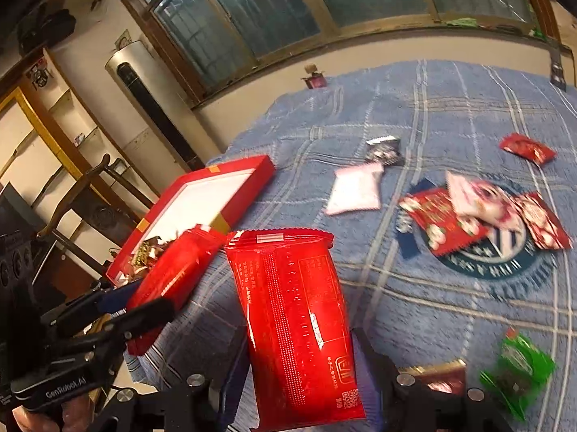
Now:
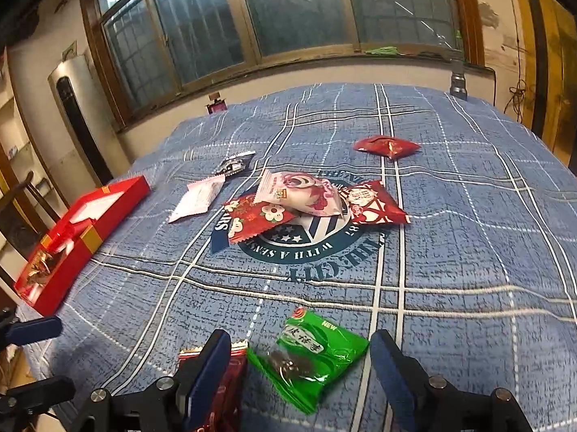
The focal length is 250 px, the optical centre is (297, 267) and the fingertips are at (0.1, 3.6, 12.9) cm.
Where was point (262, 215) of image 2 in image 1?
[459, 225]
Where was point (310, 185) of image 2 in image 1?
[499, 198]
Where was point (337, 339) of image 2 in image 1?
[538, 360]
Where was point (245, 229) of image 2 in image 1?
[448, 241]
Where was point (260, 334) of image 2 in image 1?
[475, 353]
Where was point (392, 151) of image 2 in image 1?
[538, 158]
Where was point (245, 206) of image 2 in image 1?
[435, 210]
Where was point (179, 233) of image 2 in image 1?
[347, 229]
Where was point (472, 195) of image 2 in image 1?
out of view
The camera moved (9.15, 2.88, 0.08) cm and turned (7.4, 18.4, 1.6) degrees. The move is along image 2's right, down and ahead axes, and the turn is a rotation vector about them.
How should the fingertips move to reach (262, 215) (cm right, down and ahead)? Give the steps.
Match in image 1: (459, 225)
Lens distortion: too large to triangulate
Depth by eye ≈ 18.8 cm
Right of the camera = (x − centre x) × depth / focal length = (262 − 297) × 18.8 / 250 = -2.6 cm
Down from the camera = (y − centre y) × depth / focal length = (215 − 267) × 18.8 / 250 = -3.9 cm
From the fingertips = (right, down, depth) − fingertips = (-2.6, -3.9, 18.8) − (0.1, 3.6, 12.9) = (-2.7, -7.5, 5.9) cm
Would the fingertips close on that exact spot? no
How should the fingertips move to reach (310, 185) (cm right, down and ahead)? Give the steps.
Match in image 1: (499, 198)
Lens distortion: too large to triangulate
Depth by eye ≈ 18.7 cm
Right of the camera ≈ 1.0 cm
Down from the camera ≈ -6.5 cm
From the fingertips = (right, down, depth) − fingertips = (1.0, -6.5, 18.7) − (0.1, 3.6, 12.9) = (0.9, -10.1, 5.8) cm
Would the fingertips close on that exact spot? no
